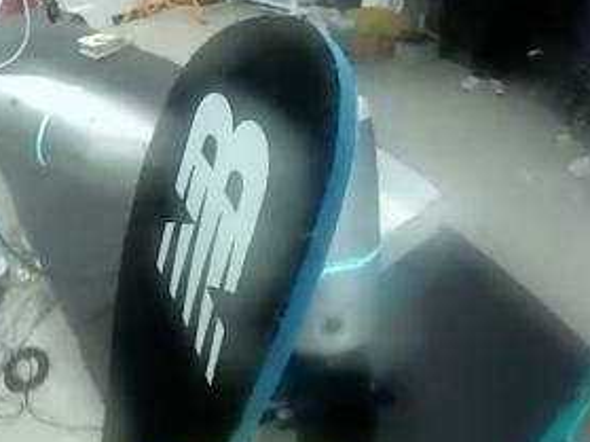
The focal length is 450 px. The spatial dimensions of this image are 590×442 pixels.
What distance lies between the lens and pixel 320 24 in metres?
2.962

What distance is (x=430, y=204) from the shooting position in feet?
2.513

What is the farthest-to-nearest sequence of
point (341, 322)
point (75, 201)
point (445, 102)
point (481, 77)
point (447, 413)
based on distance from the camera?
point (481, 77) > point (445, 102) > point (75, 201) > point (447, 413) > point (341, 322)

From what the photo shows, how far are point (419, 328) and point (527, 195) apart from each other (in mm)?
1974

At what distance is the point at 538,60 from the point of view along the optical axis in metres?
3.475

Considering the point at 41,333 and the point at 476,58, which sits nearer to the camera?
the point at 41,333

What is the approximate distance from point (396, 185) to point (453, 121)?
7.490 ft

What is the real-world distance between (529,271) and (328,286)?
1907mm

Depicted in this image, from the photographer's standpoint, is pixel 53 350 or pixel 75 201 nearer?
pixel 75 201

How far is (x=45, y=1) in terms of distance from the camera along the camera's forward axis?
1278mm

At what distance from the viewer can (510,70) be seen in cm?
358.7

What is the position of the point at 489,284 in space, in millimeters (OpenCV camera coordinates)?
(358, 99, 755)

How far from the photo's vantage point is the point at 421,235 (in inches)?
31.64

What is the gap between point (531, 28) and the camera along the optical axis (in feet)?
10.891

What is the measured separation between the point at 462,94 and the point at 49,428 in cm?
328.6

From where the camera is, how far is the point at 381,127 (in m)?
2.706

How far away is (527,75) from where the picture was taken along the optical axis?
3559 millimetres

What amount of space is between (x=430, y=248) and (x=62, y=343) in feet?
4.541

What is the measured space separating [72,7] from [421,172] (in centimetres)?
376.0

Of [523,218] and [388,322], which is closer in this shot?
[388,322]

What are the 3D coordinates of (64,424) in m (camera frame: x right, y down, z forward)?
(-0.768, 0.674, 1.245)

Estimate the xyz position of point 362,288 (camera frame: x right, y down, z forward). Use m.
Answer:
(0.049, 0.047, 0.317)

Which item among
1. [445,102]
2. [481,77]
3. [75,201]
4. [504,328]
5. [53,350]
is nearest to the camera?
[504,328]
